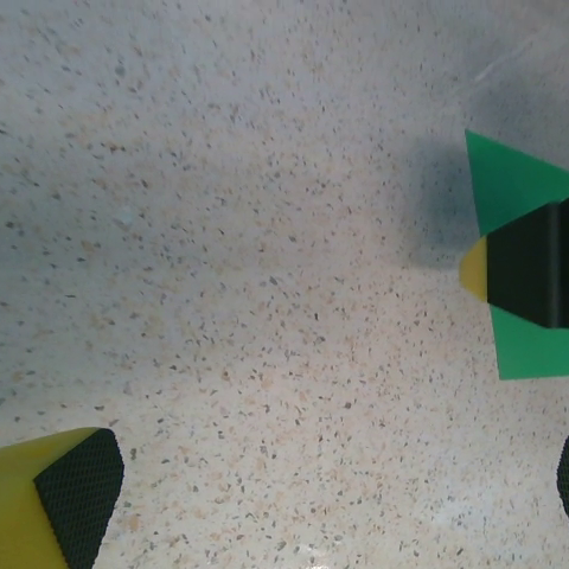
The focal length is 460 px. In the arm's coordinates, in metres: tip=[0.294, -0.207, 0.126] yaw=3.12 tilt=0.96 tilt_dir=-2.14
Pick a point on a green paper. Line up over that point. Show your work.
Green paper: at (513, 183)
Where the gripper would land: (167, 438)
Gap right in the picture ≈ 0.257 m
Gap up in the picture ≈ 0.197 m
Picture right, in the arm's axes = (cos(yaw), sin(yaw)) = (cos(3.12), sin(3.12)) = (-1.000, 0.022)
Picture up, in the arm's axes = (-sin(yaw), cos(yaw)) = (-0.022, -1.000)
Move = gap right · picture right + gap up · picture up = 0.257 · (-1.000, 0.022) + 0.197 · (-0.022, -1.000) = (-0.261, -0.191) m
Target = tip + move = (0.294, -0.207) + (-0.261, -0.191) = (0.033, -0.398) m
Length of the move = √((-0.261)² + (-0.191)²) = 0.323 m
Lined up to begin with (within 0.02 m)? 0.323 ≥ 0.02, so no
